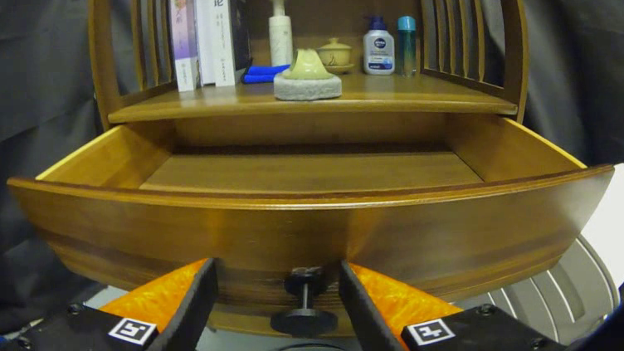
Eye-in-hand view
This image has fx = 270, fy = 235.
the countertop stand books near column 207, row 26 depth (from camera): 14.3 in.
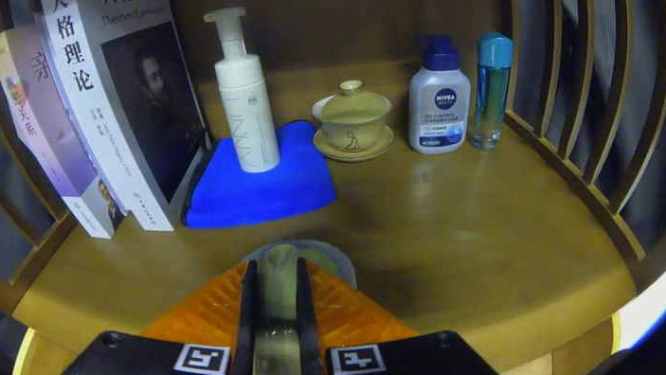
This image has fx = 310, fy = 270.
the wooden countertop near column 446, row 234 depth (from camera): 9.2 in.
